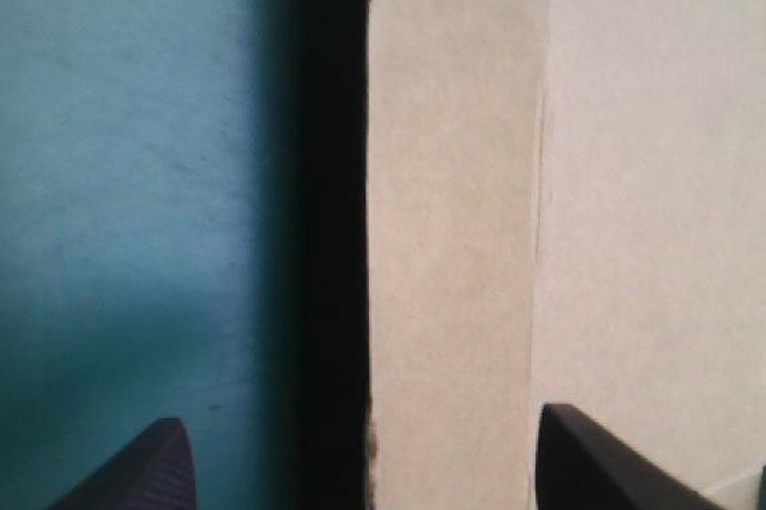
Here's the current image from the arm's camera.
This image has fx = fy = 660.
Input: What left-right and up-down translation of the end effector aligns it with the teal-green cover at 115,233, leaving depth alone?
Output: Left by 0.061 m / up by 0.026 m.
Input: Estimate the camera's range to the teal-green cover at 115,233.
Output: 0.164 m.
